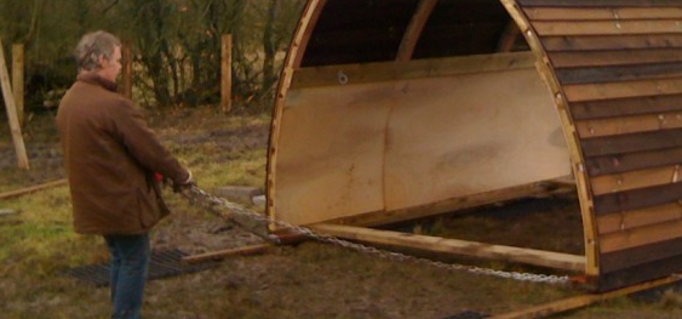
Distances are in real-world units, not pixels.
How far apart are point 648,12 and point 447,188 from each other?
333cm

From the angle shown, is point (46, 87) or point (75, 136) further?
point (46, 87)

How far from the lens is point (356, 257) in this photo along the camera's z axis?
30.0ft

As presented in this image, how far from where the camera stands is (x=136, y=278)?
22.1 feet

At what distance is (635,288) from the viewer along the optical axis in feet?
24.6

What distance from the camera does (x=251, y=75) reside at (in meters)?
23.9

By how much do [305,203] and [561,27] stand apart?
3.16 metres

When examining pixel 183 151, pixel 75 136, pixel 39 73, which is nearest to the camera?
pixel 75 136

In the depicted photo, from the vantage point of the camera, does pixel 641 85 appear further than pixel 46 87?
No

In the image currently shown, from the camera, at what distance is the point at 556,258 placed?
783 centimetres

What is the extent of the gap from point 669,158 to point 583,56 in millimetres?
906

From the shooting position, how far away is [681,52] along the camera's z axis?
26.9 ft

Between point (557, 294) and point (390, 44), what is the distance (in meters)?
3.49

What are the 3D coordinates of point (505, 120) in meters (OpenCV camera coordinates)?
(1.64, -0.39, 11.56)

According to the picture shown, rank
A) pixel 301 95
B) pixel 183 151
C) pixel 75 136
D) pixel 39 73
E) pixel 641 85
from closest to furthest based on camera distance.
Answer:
pixel 75 136 < pixel 641 85 < pixel 301 95 < pixel 183 151 < pixel 39 73

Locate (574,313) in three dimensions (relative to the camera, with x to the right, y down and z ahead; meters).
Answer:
(1.44, 0.95, 7.17)

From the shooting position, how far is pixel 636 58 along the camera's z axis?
7.87 metres

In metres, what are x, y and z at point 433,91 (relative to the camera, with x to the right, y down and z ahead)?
(0.86, -0.63, 10.85)

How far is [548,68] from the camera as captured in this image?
7376 mm

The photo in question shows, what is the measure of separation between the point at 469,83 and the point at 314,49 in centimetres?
208

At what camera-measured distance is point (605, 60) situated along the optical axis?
767cm

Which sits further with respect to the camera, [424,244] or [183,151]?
[183,151]

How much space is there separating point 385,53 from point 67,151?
14.5 feet
